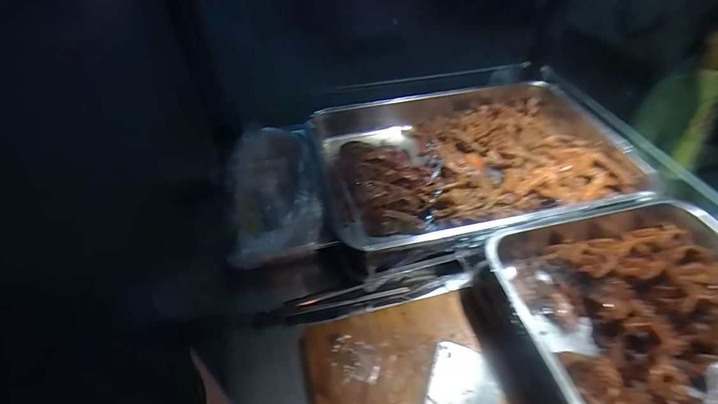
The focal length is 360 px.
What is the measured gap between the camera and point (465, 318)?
54.5 centimetres

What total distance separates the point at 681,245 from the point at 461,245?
0.34 metres

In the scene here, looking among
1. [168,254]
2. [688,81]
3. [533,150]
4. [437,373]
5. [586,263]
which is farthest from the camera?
[688,81]

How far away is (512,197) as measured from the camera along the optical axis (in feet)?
2.10

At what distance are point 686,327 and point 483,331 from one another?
0.27 metres

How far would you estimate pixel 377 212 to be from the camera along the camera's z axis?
62.6cm

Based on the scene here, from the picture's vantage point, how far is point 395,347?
50.3 centimetres

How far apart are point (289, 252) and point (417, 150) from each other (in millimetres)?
382

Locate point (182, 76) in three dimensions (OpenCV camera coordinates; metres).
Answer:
(-0.384, -0.275, 0.780)

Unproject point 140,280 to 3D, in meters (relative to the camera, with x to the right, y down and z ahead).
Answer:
(-0.409, 0.146, 0.669)

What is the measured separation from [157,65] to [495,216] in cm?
73.2

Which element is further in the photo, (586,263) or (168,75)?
(168,75)

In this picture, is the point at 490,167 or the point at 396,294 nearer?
the point at 396,294

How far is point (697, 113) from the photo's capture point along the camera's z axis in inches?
48.10

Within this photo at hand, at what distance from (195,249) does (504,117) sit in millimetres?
730

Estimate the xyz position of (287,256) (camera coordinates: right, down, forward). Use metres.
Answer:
(-0.118, 0.089, 0.586)

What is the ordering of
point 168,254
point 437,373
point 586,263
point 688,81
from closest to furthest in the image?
point 437,373
point 586,263
point 168,254
point 688,81

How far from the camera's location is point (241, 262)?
55.5 cm

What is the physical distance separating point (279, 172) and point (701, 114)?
1.43 metres

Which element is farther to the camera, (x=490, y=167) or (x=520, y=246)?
(x=490, y=167)

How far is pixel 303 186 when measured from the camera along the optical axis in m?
0.62

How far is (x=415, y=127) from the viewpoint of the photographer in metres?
0.85

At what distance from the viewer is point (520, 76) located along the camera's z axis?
93.2 cm
